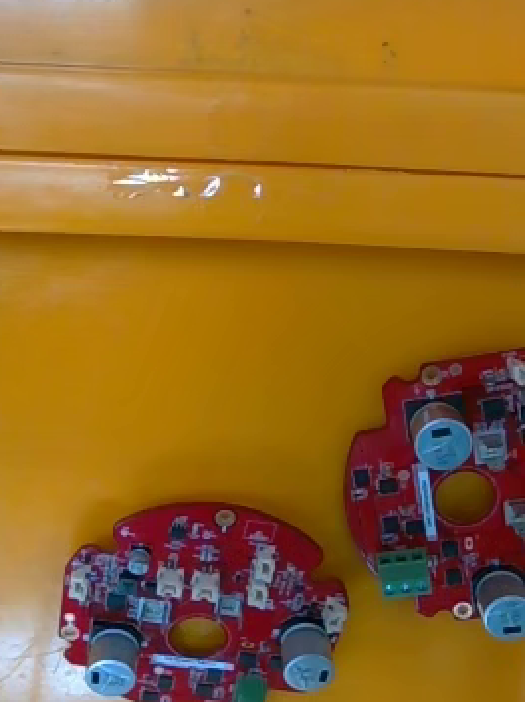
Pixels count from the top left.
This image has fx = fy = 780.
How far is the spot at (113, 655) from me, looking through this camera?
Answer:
9.4 inches
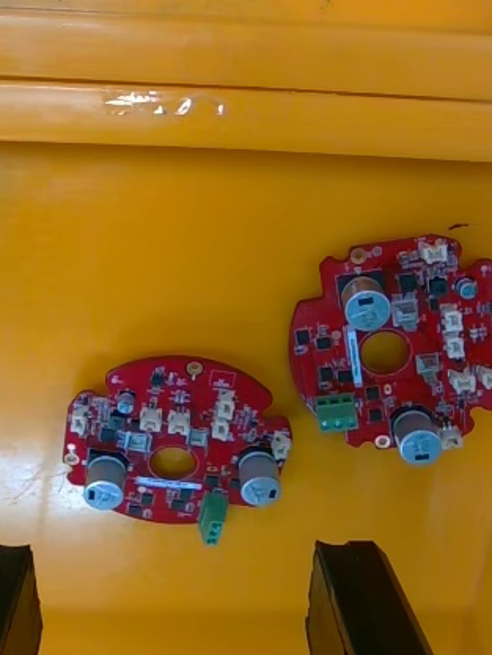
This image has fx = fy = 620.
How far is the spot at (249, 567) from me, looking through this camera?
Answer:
11.9 inches
